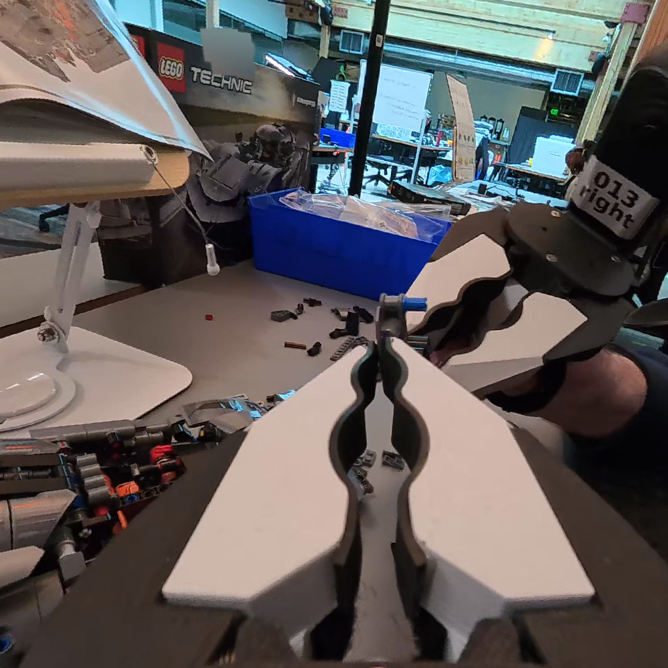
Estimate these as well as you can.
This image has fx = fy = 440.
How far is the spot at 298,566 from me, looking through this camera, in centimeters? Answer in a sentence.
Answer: From the lens, the spot at 298,566 is about 6.4 centimeters away.
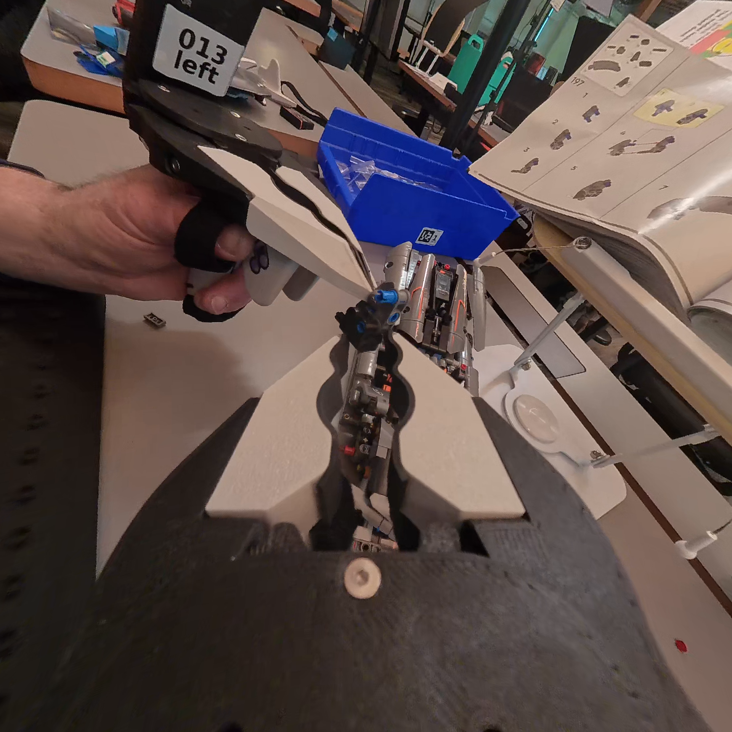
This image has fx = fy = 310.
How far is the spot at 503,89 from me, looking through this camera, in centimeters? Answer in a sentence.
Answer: From the lens, the spot at 503,89 is about 218.0 centimeters away.
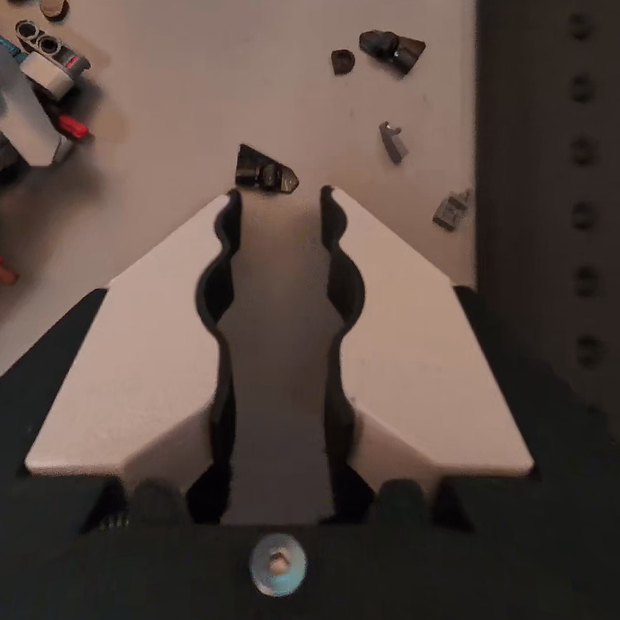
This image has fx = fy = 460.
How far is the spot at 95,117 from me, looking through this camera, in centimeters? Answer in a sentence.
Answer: From the lens, the spot at 95,117 is about 14.6 centimeters away.
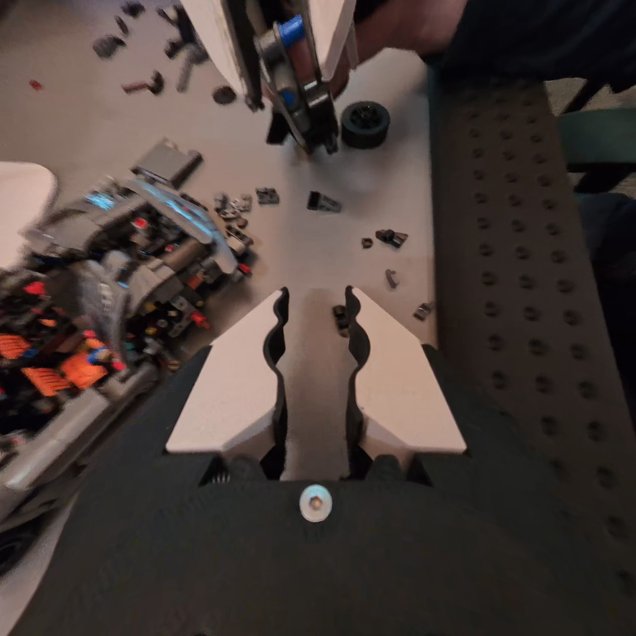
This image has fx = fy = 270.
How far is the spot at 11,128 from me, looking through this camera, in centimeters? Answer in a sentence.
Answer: From the lens, the spot at 11,128 is about 26.1 centimeters away.
